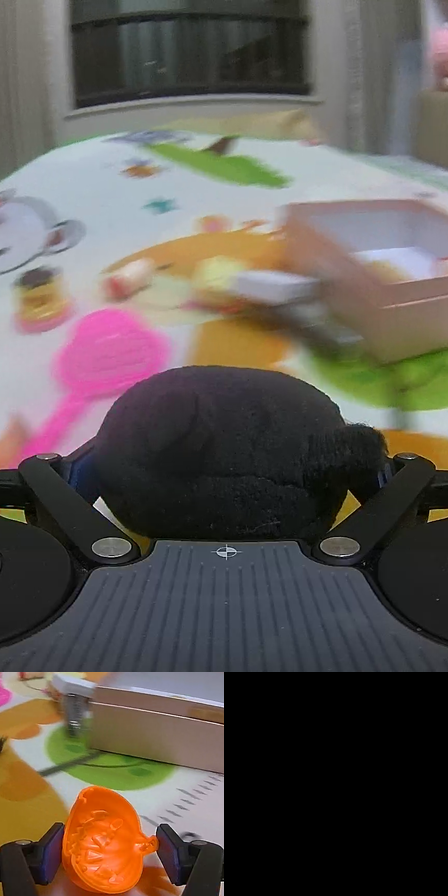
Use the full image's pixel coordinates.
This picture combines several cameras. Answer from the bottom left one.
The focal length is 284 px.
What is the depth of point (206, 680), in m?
0.393
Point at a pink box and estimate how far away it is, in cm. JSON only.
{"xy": [186, 734], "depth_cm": 24.6}
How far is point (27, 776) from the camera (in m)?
0.236
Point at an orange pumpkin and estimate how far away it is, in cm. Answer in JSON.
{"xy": [104, 844], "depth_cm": 13.1}
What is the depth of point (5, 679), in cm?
44.1
